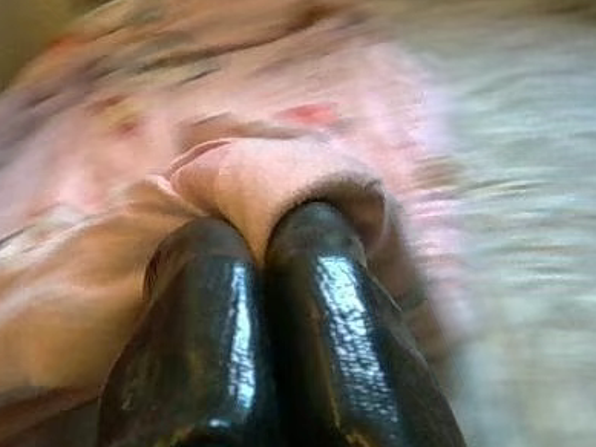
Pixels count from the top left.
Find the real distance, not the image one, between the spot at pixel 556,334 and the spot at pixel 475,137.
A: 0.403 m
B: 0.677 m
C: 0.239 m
A: 0.403 m
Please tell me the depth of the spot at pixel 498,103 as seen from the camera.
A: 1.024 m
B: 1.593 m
A: 1.024 m
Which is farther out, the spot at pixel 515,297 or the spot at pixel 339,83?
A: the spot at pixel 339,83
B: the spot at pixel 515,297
A: the spot at pixel 339,83
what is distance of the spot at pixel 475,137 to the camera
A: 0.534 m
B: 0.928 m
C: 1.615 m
B: 0.928 m
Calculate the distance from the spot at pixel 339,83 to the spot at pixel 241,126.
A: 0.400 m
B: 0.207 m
B: 0.207 m
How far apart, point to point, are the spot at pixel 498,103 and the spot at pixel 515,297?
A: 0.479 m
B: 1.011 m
A: 0.479 m
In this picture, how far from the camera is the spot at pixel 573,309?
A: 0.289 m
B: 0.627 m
B: 0.627 m
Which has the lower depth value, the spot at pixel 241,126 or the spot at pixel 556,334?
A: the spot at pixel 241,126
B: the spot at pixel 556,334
B: the spot at pixel 556,334
